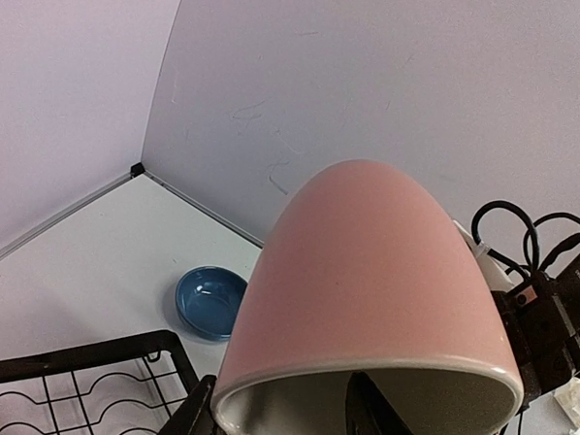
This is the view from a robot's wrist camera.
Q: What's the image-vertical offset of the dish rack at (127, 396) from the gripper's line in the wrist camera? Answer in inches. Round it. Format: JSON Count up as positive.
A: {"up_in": -9}
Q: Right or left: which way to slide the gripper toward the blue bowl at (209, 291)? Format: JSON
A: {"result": "left"}
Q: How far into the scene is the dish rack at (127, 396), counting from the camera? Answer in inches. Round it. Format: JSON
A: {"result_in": 12}
